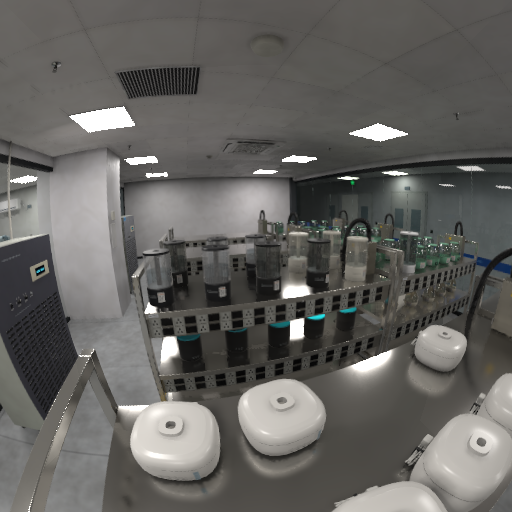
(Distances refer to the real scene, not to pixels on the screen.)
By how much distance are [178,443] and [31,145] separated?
3.498m

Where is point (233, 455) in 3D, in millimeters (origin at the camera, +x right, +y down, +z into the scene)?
(-55, 492, 456)

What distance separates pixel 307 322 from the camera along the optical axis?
5.884 feet

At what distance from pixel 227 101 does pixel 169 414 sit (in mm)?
2338

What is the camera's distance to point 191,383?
57.21 inches

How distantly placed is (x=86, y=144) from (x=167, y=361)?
2988mm

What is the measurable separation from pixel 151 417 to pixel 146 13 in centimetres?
158.0

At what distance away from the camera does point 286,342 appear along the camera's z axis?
1716 millimetres

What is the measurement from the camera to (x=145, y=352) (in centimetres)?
254.3

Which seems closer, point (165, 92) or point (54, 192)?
point (165, 92)

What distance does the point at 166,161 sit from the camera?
4.585 m

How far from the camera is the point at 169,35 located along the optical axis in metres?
0.881

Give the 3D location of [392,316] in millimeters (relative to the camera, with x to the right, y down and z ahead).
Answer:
(1193, 529, 1850)

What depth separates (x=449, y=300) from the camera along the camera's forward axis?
2233 millimetres

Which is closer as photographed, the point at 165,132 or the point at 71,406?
the point at 71,406

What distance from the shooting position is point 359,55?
107.1 cm

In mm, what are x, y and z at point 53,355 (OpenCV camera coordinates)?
(-1779, 874, 1483)

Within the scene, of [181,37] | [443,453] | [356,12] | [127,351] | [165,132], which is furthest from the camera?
[165,132]

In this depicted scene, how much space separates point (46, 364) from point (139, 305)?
1.245 metres

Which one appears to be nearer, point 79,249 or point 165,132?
point 165,132

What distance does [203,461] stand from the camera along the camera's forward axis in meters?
0.364

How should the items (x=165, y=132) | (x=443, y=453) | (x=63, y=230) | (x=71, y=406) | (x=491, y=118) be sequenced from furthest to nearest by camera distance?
(x=63, y=230) → (x=165, y=132) → (x=491, y=118) → (x=71, y=406) → (x=443, y=453)

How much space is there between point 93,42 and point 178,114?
1.441 meters
